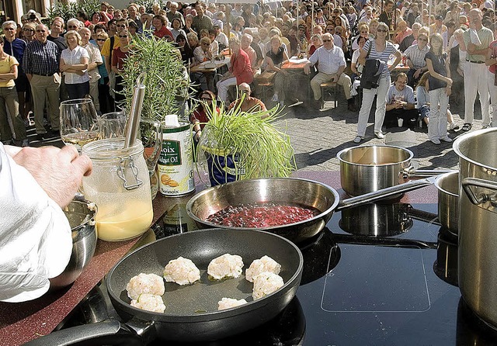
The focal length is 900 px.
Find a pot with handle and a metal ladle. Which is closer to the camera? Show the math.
Pot with handle: pixel (377, 168), depth ~ 178.8 cm
Metal ladle: pixel (135, 112), depth ~ 158.3 cm
Compare the depths: 158.3 < 178.8
Closer to the camera: metal ladle
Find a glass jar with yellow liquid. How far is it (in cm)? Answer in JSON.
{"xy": [119, 188], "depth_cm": 163.1}
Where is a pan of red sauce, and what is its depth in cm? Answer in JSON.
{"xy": [279, 205], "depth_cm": 175.1}
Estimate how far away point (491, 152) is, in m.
1.481
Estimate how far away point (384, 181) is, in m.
1.791
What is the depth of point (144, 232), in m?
1.693
